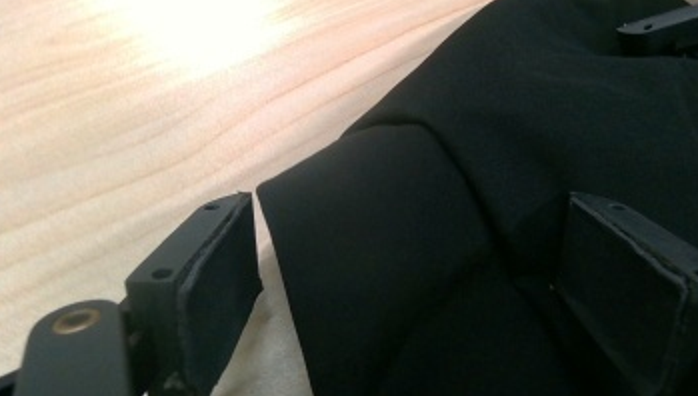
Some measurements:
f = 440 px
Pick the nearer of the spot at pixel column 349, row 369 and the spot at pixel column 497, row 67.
The spot at pixel column 349, row 369 is closer to the camera.

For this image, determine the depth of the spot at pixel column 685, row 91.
Approximately 158 mm.

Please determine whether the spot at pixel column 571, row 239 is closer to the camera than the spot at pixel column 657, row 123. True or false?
True.

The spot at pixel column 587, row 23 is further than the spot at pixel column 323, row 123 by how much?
My estimate is 29 mm.

